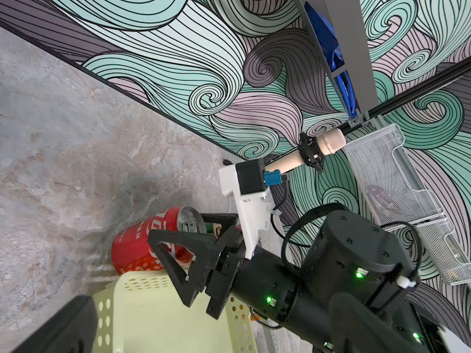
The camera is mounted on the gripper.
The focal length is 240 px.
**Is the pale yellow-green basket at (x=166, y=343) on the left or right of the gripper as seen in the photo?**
Left.

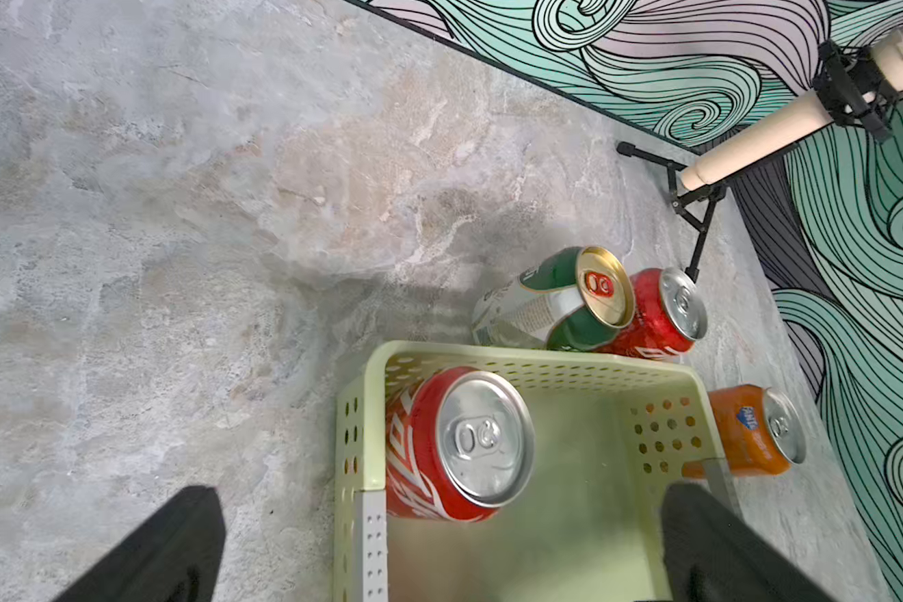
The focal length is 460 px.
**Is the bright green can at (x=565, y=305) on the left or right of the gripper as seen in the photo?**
Right.

